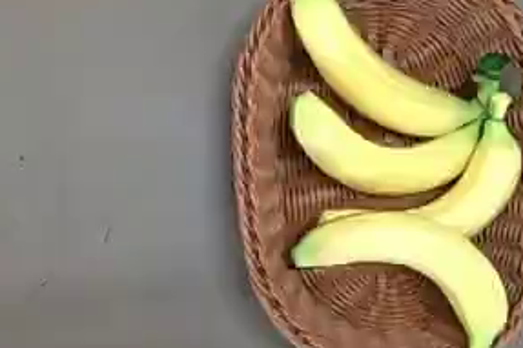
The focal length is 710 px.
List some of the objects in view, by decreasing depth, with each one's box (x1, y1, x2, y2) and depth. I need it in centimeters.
yellow banana: [319, 93, 523, 237]; 55.4 cm
yellow banana: [290, 91, 481, 195]; 54.8 cm

